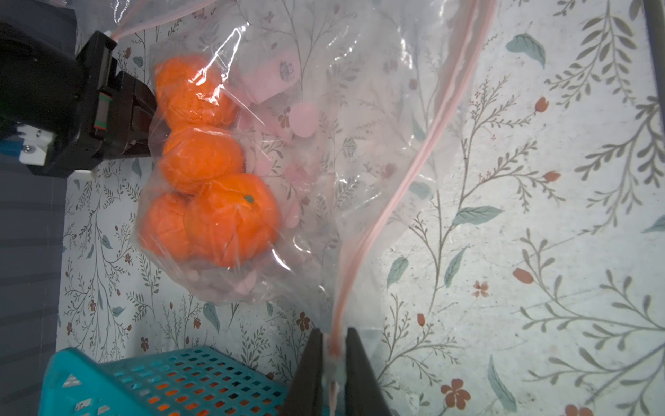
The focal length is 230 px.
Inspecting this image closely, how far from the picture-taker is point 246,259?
0.205m

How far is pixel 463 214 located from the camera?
0.165m

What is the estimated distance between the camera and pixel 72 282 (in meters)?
0.374

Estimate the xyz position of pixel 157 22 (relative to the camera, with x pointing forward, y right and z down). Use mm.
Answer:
(328, -247, -244)

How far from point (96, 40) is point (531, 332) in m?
0.366

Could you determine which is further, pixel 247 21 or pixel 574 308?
pixel 247 21

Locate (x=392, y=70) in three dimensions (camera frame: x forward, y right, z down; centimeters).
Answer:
(19.1, 4.9, -10.5)

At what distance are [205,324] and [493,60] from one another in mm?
343

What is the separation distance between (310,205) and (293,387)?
0.507ft

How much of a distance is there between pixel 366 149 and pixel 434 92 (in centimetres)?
6.4

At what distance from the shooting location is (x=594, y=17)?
0.471ft

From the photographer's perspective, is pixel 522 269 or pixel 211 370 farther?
pixel 211 370

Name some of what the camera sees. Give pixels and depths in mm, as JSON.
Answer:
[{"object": "zip-top bag", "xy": [359, 144], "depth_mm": 198}]

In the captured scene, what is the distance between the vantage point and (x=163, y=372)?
18.0 cm

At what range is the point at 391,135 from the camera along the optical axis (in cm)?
18.8

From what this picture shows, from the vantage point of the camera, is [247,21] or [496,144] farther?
[247,21]

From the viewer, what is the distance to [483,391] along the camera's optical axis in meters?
0.153

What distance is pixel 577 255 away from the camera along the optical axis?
0.140 metres
